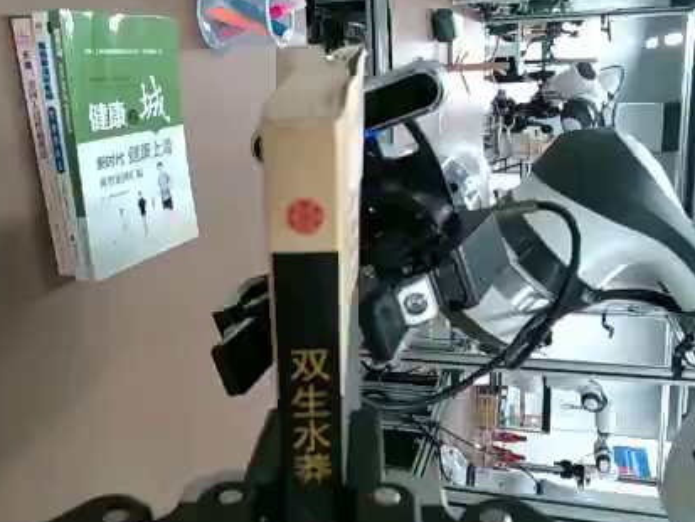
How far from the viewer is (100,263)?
0.602 meters

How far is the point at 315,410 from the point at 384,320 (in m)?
0.199

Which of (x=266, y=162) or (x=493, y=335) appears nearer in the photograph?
(x=266, y=162)

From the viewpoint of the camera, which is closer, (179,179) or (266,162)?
(266,162)

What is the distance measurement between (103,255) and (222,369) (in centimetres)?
35.5

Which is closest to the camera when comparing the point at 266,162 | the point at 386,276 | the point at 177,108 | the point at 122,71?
the point at 266,162

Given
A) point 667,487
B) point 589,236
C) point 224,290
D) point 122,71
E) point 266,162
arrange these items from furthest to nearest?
point 224,290 → point 122,71 → point 667,487 → point 589,236 → point 266,162

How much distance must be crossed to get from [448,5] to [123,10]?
7.099 ft

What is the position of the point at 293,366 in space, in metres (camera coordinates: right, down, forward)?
(-0.009, 0.017, 0.106)

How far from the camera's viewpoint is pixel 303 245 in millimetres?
97

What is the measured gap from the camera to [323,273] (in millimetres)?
99

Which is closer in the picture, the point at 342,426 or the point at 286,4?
the point at 342,426

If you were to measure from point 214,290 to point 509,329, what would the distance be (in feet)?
1.882

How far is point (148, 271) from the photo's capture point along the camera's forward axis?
0.743 meters

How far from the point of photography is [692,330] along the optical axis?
417 mm

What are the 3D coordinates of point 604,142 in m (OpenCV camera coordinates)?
(0.154, -0.071, 0.385)

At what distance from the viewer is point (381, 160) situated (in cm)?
35.5

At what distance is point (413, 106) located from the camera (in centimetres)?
38.0

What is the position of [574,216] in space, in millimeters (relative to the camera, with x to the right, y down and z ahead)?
(132, -26, 377)

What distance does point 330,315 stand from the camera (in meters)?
0.103

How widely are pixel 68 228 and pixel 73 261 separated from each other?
0.105 feet

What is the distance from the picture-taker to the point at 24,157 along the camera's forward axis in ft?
1.847

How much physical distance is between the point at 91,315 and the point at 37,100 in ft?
0.710
